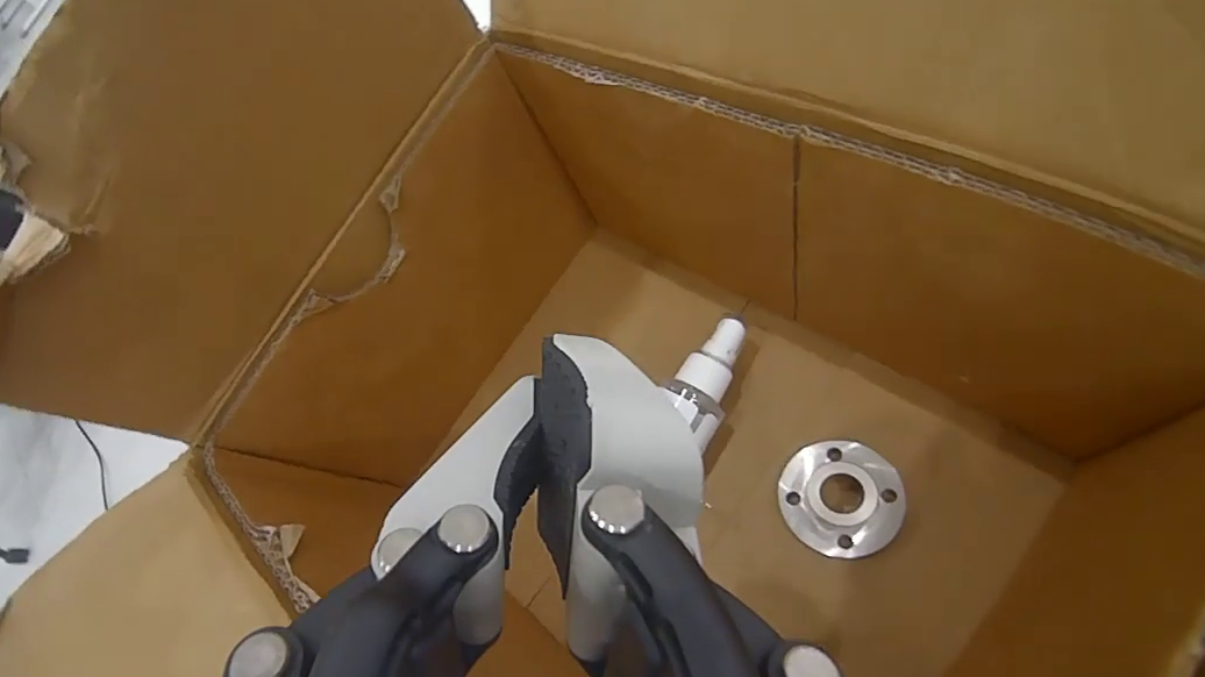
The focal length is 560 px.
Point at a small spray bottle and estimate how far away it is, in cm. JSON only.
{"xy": [705, 375], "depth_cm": 29.1}
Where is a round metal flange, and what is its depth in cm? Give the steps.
Pixel: (840, 498)
Endpoints: (778, 499), (905, 499)
Size in pixels = 905 − 778 = 127 px
Real size ≈ 5.9 cm
Distance from the camera = focal length × real size / size in pixels = 560 × 5.9 / 127 = 26.0 cm
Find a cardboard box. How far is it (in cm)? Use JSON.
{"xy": [958, 97], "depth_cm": 14.0}
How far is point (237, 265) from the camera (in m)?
0.214
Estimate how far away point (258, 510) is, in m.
0.225
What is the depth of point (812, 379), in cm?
29.6
